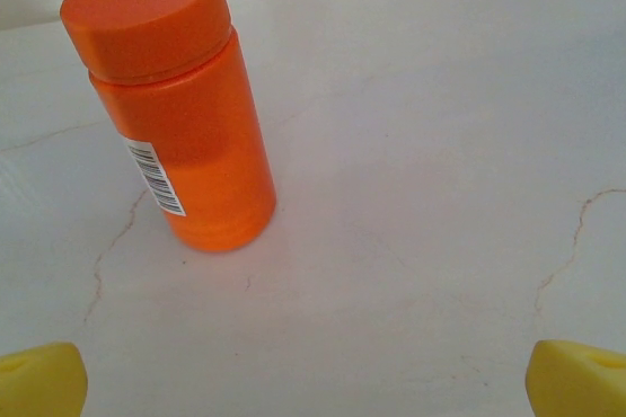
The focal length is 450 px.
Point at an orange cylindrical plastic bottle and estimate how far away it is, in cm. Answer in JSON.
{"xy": [152, 34], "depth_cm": 12.4}
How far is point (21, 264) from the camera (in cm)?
21.1
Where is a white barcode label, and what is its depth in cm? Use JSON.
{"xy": [142, 150], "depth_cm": 15.6}
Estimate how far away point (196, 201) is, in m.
0.174
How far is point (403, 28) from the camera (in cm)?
31.3
